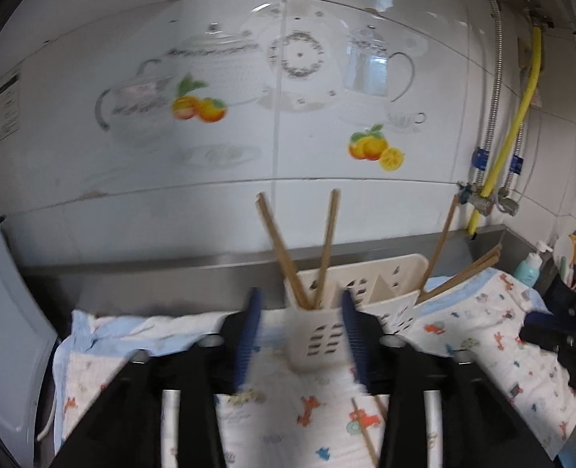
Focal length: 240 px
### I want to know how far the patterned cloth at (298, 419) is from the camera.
238 millimeters

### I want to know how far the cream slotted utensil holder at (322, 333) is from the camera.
250 millimeters

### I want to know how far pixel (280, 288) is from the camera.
367 millimeters

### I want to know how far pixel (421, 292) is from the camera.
294 millimeters

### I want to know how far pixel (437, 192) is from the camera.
387 millimeters

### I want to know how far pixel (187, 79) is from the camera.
221 millimeters

